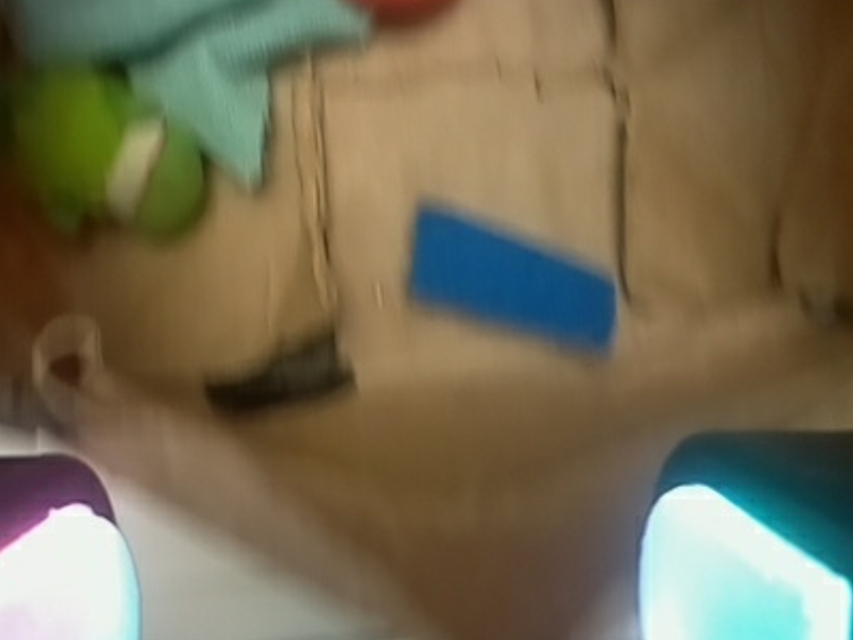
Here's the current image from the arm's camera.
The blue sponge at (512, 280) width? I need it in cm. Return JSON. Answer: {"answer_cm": 3.1}
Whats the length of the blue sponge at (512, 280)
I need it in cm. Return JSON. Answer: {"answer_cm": 7.2}
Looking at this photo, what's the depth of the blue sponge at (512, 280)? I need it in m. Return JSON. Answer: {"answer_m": 0.235}
